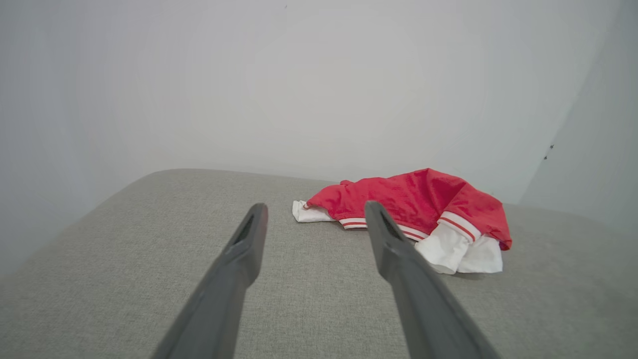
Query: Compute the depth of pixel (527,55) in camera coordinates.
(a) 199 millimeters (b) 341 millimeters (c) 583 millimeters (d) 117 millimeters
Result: c
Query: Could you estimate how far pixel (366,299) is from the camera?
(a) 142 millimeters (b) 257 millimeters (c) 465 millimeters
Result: b
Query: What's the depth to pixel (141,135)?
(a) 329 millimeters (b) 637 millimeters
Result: b
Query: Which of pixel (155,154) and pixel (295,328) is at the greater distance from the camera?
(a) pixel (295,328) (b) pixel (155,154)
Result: b
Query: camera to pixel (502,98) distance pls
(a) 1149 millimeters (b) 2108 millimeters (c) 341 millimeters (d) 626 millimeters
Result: d
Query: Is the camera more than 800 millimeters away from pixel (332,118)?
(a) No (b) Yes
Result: a
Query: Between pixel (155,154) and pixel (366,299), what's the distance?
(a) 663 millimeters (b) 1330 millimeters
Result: a
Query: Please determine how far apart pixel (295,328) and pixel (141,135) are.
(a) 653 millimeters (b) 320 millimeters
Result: a
